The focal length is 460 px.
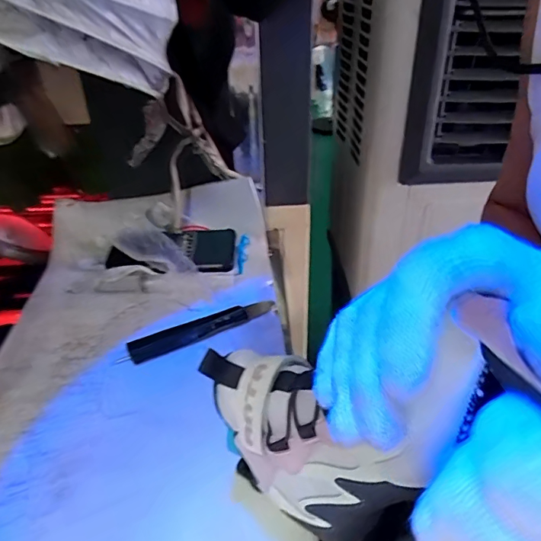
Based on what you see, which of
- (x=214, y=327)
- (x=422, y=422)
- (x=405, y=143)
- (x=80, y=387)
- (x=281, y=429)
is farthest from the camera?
(x=405, y=143)

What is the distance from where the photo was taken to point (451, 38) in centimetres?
64.6

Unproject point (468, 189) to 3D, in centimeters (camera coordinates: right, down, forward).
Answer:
(32.7, -13.4, 75.8)

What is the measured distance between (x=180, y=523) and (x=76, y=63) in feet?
1.230

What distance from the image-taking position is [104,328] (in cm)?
51.3

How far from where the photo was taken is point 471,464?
0.146 m

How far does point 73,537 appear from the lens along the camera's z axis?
1.066ft

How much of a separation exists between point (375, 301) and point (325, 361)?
0.151 ft

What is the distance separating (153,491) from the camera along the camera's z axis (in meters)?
0.357

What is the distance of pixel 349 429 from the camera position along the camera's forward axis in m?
0.200

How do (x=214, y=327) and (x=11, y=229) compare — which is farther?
(x=11, y=229)

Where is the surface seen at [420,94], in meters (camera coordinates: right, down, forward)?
(0.225, -0.265, 0.688)

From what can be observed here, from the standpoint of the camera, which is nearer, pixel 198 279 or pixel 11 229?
pixel 198 279

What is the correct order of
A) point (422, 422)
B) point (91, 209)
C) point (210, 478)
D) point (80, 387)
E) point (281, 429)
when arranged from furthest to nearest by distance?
point (91, 209) > point (80, 387) > point (210, 478) > point (281, 429) > point (422, 422)

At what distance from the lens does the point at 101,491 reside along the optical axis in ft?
1.164

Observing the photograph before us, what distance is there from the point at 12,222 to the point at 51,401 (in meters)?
0.371

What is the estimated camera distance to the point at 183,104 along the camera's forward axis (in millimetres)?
528

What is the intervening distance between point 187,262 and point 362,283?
0.453 meters

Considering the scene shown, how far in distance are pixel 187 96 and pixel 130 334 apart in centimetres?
27.5

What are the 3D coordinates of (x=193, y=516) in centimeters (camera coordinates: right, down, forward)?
(-5.7, 18.1, 33.8)

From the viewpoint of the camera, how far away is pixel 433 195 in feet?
2.536

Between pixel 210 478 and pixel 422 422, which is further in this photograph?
pixel 210 478

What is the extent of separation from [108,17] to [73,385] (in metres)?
0.331
